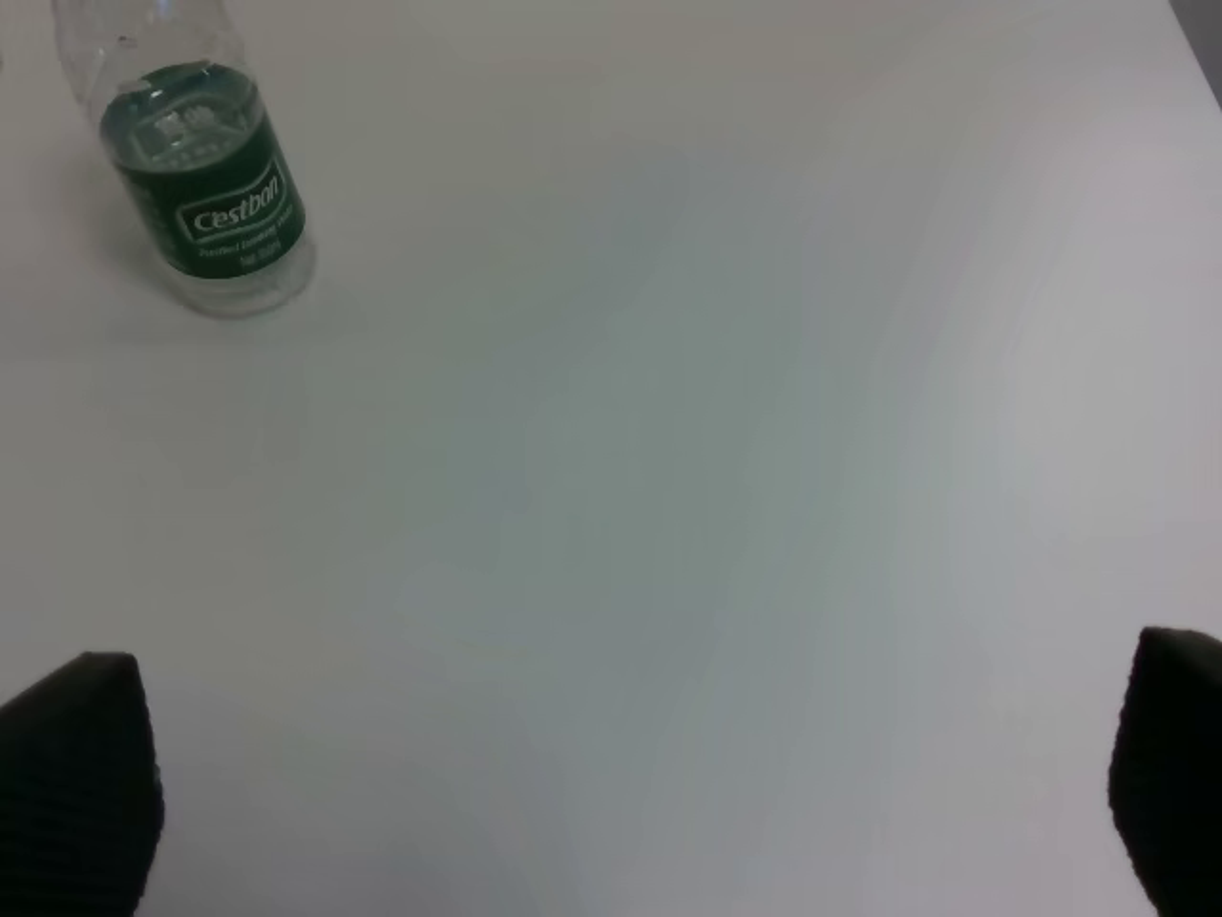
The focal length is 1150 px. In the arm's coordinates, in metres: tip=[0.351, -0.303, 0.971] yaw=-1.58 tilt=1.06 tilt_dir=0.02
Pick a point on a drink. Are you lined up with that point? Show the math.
Drink: pixel (201, 182)
Where the gripper would land if lowered straight down: below the picture
Gap right in the picture ≈ -0.143 m
Gap up in the picture ≈ 0.257 m
Picture right, in the arm's axes = (cos(yaw), sin(yaw)) = (cos(-1.58), sin(-1.58)) = (-0.009, -1.000)
Picture up, in the arm's axes = (-sin(yaw), cos(yaw)) = (1.000, -0.009)
Move = gap right * picture right + gap up * picture up = -0.143 * (-0.009, -1.000) + 0.257 * (1.000, -0.009) = (0.258, 0.141) m
Target = tip + move = (0.351, -0.303) + (0.258, 0.141) = (0.609, -0.162) m
Length of the move = sqrt(0.258^2 + 0.141^2) = 0.294 m
Lined up (within 0.02 m)? 0.294 >= 0.02, so no
